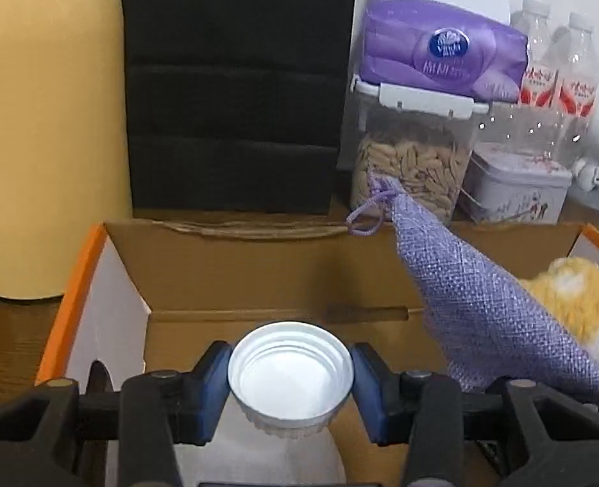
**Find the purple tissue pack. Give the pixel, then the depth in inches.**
444,51, 13.5 in

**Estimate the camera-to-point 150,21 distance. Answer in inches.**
Somewhere near 13.6 in.

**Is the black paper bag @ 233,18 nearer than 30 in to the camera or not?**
yep

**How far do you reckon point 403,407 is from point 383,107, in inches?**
The distance is about 12.2 in.

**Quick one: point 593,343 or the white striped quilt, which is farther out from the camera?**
I can't see the white striped quilt here.

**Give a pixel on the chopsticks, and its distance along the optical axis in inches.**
I'd need a view that shows the chopsticks, and this one doesn't.

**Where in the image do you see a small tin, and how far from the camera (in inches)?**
515,185, 16.5 in

